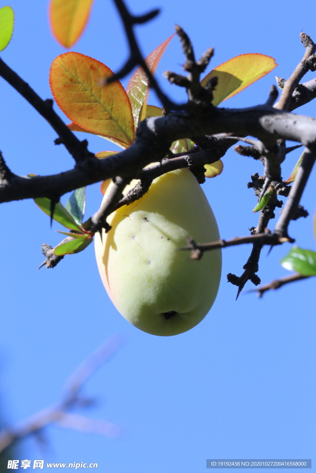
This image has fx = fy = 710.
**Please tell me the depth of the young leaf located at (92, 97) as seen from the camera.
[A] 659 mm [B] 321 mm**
[B] 321 mm

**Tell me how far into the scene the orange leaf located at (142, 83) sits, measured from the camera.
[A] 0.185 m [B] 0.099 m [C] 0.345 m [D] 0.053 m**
[C] 0.345 m

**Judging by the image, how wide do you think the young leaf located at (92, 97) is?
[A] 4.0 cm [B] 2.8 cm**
[B] 2.8 cm

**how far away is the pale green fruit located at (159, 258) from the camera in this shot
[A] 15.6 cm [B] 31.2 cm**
[B] 31.2 cm

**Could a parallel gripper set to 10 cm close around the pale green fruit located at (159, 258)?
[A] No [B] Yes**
[B] Yes

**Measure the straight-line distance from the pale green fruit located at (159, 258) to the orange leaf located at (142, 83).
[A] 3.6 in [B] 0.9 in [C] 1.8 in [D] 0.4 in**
[A] 3.6 in

